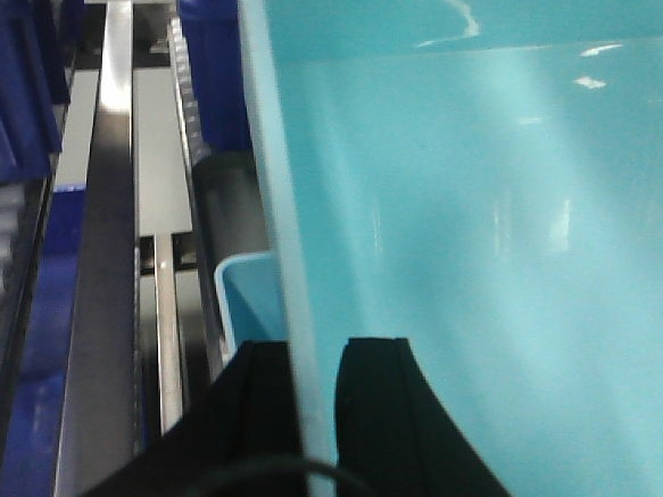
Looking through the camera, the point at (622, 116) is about 23.0 cm away.
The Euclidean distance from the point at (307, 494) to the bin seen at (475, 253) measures 15.1 cm.
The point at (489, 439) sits 19.8 cm from the camera.
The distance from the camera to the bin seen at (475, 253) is 21.3 cm.
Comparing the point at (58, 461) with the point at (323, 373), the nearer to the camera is the point at (323, 373).
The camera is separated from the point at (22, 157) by 49.7 cm.
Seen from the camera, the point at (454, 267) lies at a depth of 21.0 cm.
